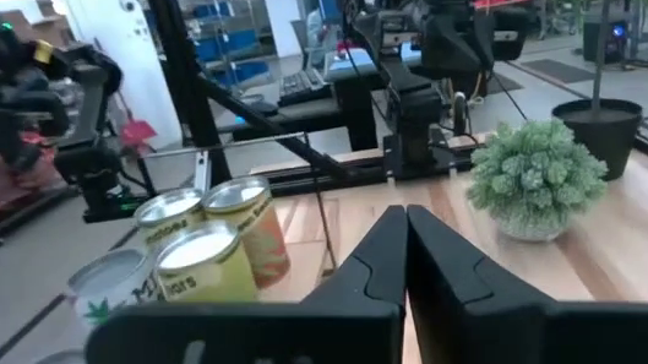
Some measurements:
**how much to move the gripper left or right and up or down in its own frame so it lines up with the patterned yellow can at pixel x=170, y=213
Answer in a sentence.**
Move 197 mm left and 130 mm down.

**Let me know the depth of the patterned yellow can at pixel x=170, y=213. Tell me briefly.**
380 mm, roughly.

